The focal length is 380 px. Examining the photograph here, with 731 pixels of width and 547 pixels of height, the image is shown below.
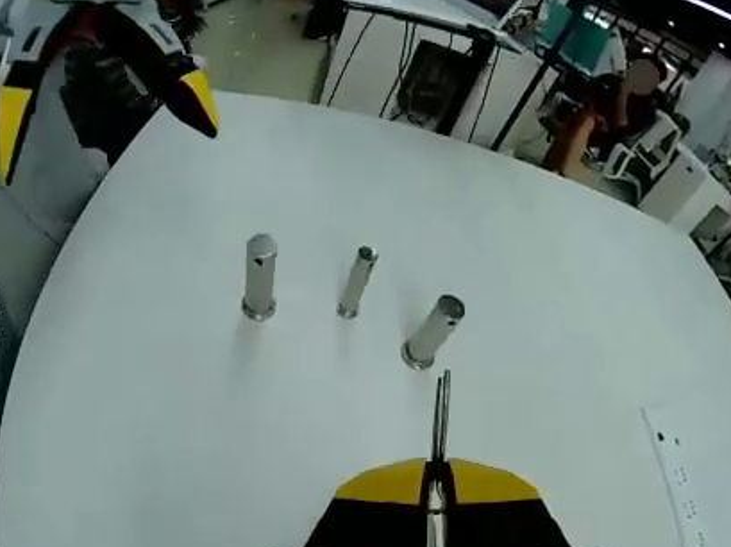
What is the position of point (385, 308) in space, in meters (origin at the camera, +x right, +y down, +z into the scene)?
(0.016, 0.028, 0.306)

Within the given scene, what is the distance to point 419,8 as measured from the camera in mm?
462

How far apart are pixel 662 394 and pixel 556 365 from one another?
0.17m

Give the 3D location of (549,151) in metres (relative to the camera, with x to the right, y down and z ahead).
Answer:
(1.010, -0.707, 1.870)

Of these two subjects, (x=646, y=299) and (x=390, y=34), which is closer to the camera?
(x=646, y=299)

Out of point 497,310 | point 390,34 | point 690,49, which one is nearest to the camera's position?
point 497,310

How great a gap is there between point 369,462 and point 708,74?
6327 mm

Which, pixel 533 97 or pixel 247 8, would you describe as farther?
pixel 247 8

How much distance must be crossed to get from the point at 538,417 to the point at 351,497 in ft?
0.81

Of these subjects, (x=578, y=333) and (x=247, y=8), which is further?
(x=247, y=8)

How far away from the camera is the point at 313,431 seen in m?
0.22

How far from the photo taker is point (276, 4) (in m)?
3.81

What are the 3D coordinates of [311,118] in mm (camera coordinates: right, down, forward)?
(-77, -209, 482)

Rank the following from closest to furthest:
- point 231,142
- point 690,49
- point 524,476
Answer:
1. point 524,476
2. point 231,142
3. point 690,49

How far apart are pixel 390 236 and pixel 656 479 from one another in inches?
14.49

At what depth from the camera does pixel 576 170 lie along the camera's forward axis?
179.7 cm

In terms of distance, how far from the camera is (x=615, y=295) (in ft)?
1.38

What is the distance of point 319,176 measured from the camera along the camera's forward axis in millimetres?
399

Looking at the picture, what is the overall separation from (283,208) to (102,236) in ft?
0.57

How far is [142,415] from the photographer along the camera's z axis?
19.7 centimetres

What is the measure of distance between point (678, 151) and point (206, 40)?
13.795ft

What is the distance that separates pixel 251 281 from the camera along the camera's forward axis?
24.4cm

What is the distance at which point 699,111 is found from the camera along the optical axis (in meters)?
3.39
